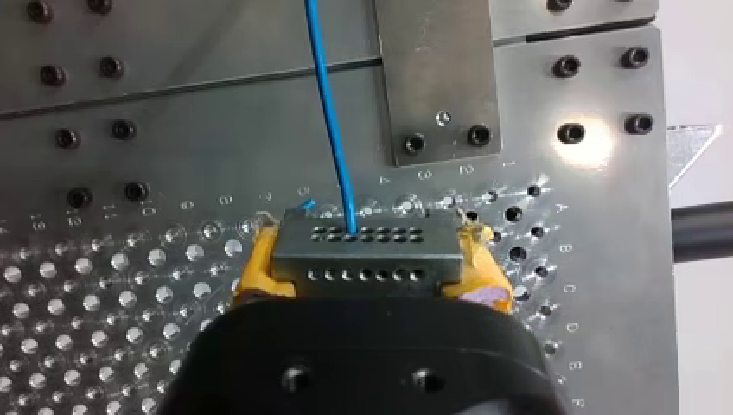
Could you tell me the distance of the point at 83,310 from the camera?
10.90 inches

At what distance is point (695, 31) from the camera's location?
0.867 feet

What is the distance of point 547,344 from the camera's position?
0.870ft

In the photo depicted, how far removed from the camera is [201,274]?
26.9 centimetres

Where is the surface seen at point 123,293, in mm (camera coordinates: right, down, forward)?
(-128, 37, 274)

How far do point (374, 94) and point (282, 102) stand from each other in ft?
0.15

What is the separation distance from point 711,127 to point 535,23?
0.11 m

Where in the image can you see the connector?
[365, 251]

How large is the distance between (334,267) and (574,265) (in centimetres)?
17.7

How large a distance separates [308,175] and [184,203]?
65mm

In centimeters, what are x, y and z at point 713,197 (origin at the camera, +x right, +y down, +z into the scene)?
(18.5, -1.3, 28.1)

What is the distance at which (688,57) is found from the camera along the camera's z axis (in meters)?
0.27

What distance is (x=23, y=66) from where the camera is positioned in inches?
10.21

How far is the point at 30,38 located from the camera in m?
0.26

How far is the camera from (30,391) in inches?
11.28
